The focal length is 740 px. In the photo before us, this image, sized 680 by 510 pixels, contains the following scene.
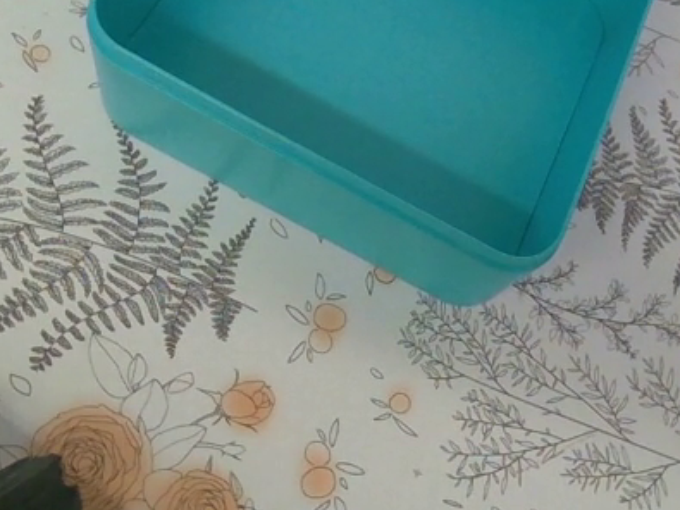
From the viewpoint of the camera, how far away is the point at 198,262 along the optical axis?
0.951 ft

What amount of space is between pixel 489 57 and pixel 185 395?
0.202 meters

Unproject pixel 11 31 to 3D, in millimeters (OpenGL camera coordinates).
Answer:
(-129, 89, -304)

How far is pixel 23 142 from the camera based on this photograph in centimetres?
29.1

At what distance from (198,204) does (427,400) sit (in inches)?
4.66

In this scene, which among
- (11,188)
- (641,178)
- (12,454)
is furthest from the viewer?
(641,178)

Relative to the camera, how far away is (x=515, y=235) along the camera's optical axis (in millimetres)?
317

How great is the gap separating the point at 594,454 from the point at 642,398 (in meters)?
0.034

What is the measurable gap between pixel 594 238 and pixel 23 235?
23.5cm

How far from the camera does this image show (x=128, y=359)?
27.5 cm

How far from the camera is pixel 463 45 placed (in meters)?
0.340

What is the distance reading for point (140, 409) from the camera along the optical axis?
27.1 cm

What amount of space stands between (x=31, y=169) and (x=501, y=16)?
21.9cm

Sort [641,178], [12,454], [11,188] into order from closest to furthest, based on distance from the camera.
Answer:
[12,454] < [11,188] < [641,178]

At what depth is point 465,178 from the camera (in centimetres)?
32.1

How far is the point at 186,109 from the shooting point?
255 millimetres

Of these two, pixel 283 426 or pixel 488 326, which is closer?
pixel 283 426

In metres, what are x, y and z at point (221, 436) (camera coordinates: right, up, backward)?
(-0.042, -0.065, -0.273)

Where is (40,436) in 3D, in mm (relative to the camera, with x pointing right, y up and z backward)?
(-100, -61, -263)

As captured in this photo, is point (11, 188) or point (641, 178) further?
point (641, 178)

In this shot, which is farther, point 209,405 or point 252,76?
point 252,76

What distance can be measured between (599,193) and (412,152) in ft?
0.302

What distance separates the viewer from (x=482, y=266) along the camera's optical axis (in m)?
0.256
